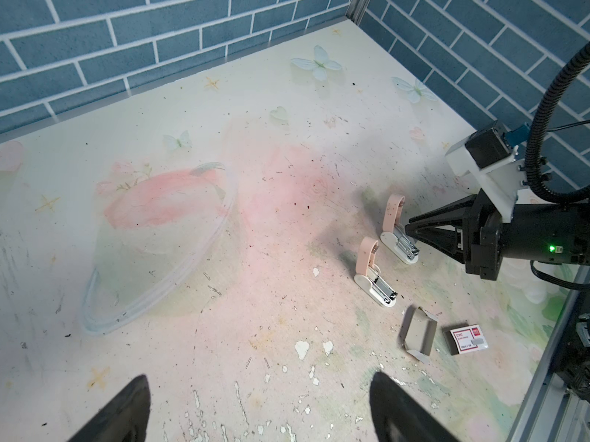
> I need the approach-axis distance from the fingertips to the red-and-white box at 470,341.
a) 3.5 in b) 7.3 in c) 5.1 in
b
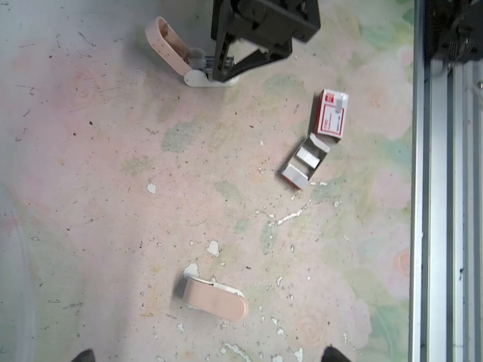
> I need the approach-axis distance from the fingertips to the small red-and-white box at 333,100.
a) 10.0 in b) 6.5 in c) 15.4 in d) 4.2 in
a
